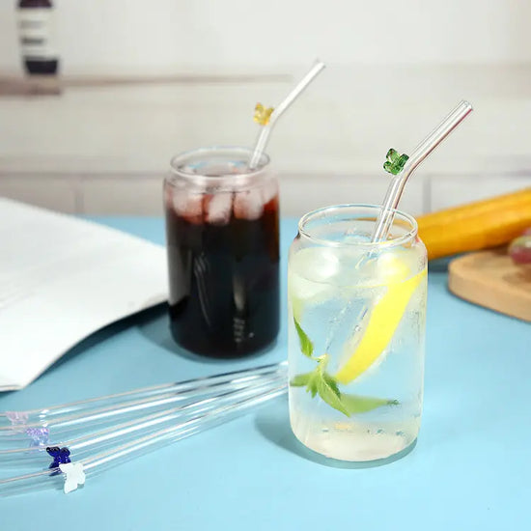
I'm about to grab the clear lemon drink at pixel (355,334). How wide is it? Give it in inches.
2.8 inches
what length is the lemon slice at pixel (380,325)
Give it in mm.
73 millimetres
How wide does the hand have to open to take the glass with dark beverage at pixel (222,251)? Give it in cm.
6.9 centimetres
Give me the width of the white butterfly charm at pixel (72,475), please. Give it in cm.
1.5 centimetres
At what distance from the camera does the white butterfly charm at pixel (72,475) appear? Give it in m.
0.767 metres
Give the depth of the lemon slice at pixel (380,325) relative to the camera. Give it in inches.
29.7 inches
